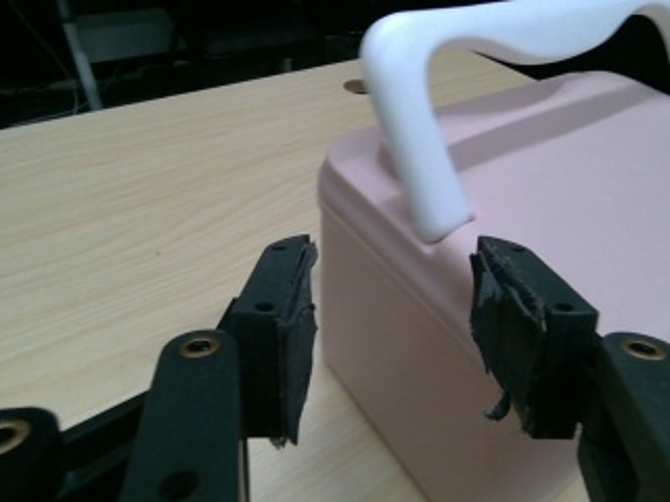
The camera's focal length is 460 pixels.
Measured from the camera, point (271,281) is 8 centimeters away.
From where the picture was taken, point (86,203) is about 39 centimeters away.
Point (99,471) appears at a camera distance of 6 centimeters.
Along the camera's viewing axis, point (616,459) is 6 centimeters out.
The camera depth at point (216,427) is 6 centimeters.
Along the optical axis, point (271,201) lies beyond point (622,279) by 28 centimeters.
